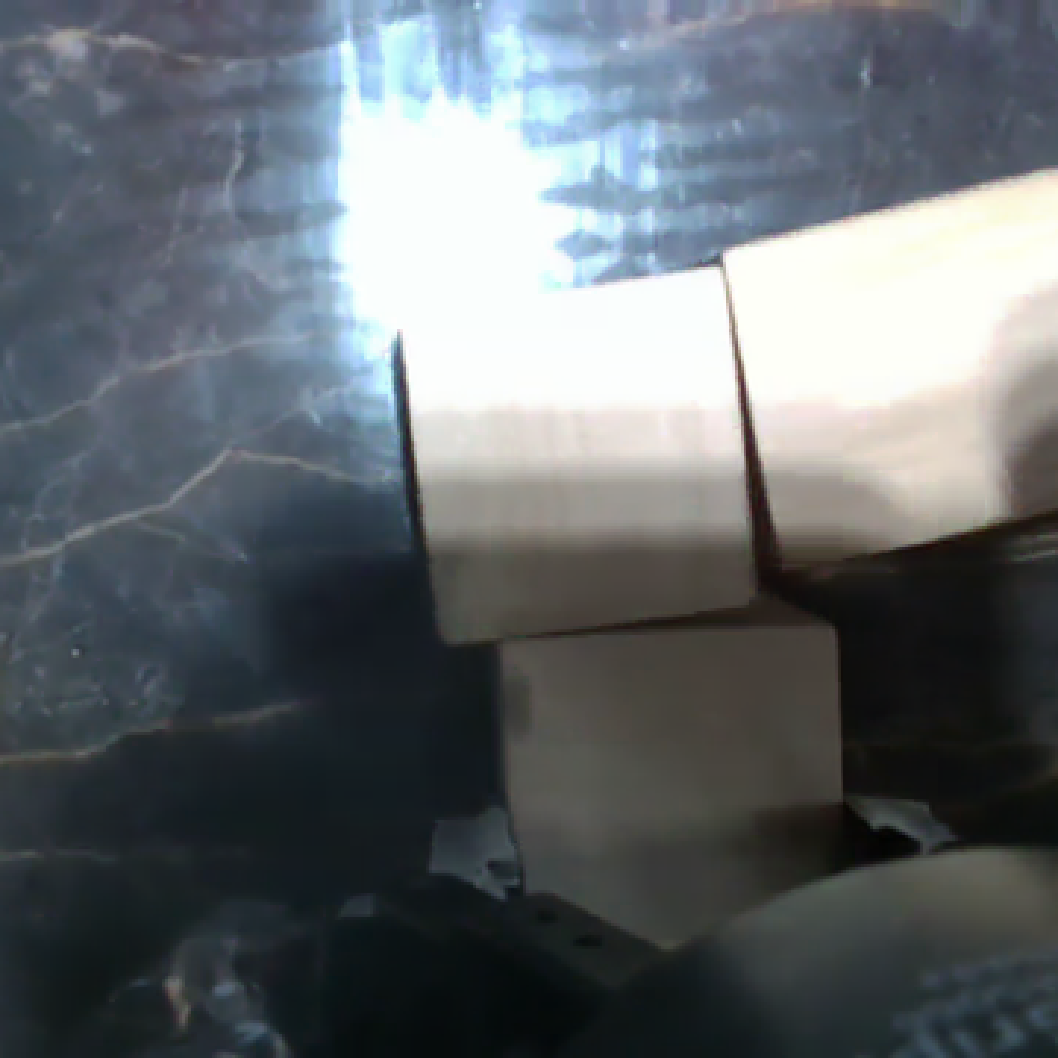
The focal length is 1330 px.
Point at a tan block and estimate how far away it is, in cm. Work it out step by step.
Position in the image: (574, 386)
Opposite edges: (558, 295), (602, 625)
Size in the image = √((602 − 558)² + (625 − 295)²) = 333 px
Physical size ≈ 4.9 cm
Depth = focal length × physical size / size in the image = 1330 × 4.9 / 333 = 19.6 cm
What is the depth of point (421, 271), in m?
0.238
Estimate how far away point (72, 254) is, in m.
0.236
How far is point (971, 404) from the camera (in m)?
0.195
